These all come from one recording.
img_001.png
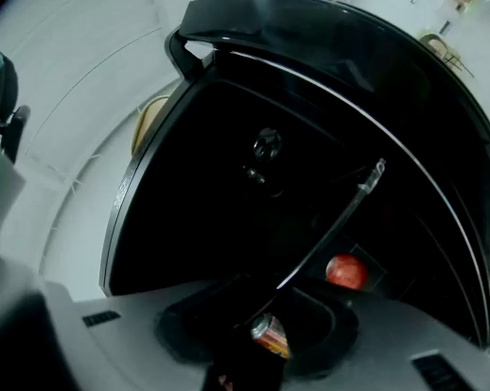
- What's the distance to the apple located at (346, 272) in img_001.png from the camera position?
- 194 millimetres or so.
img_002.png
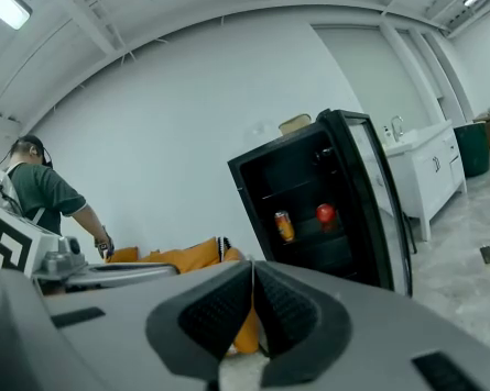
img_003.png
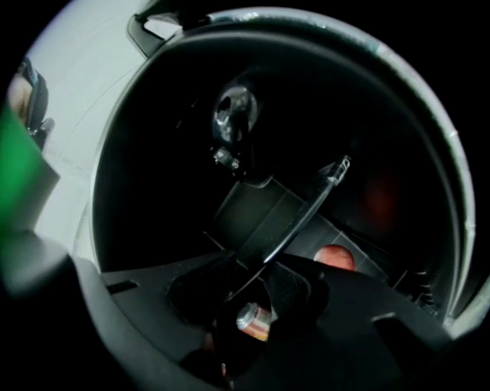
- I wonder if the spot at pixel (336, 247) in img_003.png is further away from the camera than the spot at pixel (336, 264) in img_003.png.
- Yes.
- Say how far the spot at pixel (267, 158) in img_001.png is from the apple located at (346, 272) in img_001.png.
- I get 241 millimetres.
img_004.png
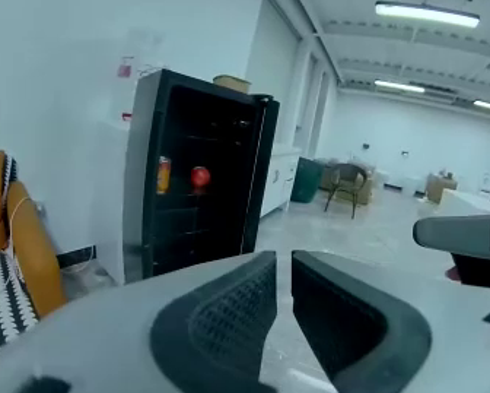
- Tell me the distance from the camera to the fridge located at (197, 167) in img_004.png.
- I'd say 924 millimetres.
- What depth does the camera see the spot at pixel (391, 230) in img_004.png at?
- Approximately 2515 millimetres.
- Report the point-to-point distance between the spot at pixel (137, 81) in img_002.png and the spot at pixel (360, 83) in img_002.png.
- Estimated: 2470 millimetres.
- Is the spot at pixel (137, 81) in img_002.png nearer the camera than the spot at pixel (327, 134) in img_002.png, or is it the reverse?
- The spot at pixel (327, 134) in img_002.png sits closer.
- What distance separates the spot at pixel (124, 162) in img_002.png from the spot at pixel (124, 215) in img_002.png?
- They're about 476 millimetres apart.
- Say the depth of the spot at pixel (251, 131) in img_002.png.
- The spot at pixel (251, 131) in img_002.png sits about 1088 millimetres away.
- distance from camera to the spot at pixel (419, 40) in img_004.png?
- It's 2051 millimetres away.
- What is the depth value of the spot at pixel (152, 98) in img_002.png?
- Its depth is about 1260 millimetres.
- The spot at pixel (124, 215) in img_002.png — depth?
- About 1295 millimetres.
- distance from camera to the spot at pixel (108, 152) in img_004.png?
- The camera is 1062 millimetres from the spot at pixel (108, 152) in img_004.png.
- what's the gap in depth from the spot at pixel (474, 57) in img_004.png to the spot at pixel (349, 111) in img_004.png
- The gap is 2796 millimetres.
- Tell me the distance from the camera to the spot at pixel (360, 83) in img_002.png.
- That's 1443 millimetres.
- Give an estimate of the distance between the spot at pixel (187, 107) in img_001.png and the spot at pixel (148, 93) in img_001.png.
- The distance is about 1872 millimetres.
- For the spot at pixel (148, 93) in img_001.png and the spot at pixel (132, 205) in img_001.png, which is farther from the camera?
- Looks like the spot at pixel (148, 93) in img_001.png.
